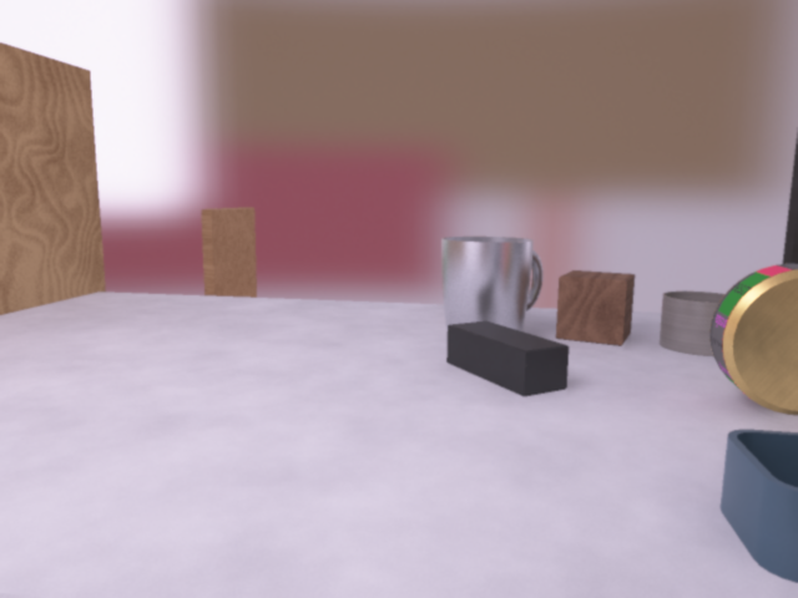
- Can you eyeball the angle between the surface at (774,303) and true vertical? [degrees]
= 0
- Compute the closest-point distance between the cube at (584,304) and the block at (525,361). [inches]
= 3.8
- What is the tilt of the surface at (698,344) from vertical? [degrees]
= 1
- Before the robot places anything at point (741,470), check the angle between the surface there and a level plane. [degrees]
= 90
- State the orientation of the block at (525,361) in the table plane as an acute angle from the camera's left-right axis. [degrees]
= 62
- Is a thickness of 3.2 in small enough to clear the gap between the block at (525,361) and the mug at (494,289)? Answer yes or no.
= No
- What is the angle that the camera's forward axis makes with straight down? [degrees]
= 81
